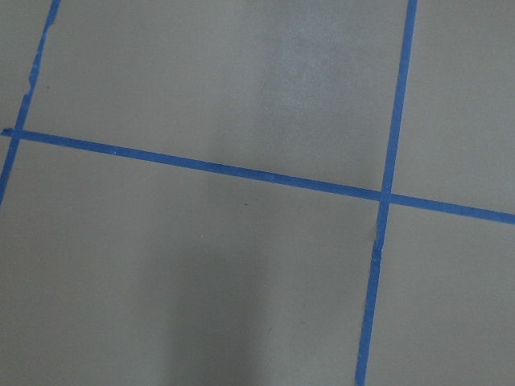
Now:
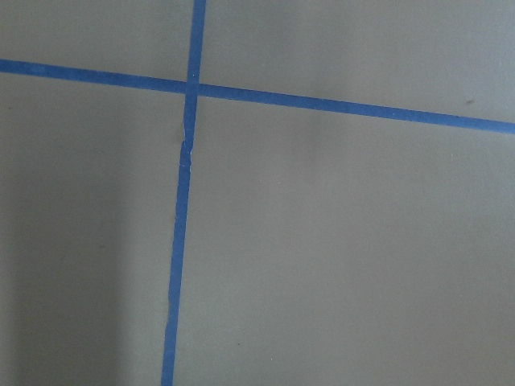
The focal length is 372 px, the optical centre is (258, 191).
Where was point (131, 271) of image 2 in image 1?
[324, 348]
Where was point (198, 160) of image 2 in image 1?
[387, 256]
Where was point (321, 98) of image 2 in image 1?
[497, 211]
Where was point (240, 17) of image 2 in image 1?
[427, 143]
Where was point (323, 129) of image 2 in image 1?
[499, 238]
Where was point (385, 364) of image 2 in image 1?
out of view
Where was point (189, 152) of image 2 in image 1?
[380, 249]
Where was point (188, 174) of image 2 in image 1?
[378, 267]
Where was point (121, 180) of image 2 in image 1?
[323, 268]
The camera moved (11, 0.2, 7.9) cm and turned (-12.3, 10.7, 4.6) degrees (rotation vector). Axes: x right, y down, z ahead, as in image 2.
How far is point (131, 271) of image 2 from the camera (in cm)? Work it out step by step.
In image 1: (324, 348)
Lens distortion: small
With the camera's turn undone = (324, 348) rotated by (12.3, -10.7, -4.6) degrees = (260, 256)
Disparity in x = 260 - 131 = 129 px
Pixels from centre = 260 - 258 = 2 px
Depth = (focal length * move right - pixels from centre * move ahead) / disparity = (372 * 11 - 2 * 7.9) / 129 = (4092 - 15.8) / 129 = 4076.2 / 129 = 31.6 cm
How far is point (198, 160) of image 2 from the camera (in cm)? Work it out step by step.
In image 1: (387, 256)
Lens distortion: small
With the camera's turn undone = (387, 256) rotated by (12.3, -10.7, -4.6) degrees = (313, 167)
Disparity in x = 313 - 198 = 115 px
Pixels from centre = 313 - 258 = 55 px
Depth = (focal length * move right - pixels from centre * move ahead) / disparity = (372 * 11 - 55 * 7.9) / 115 = (4092 - 434.5) / 115 = 3657.5 / 115 = 31.8 cm
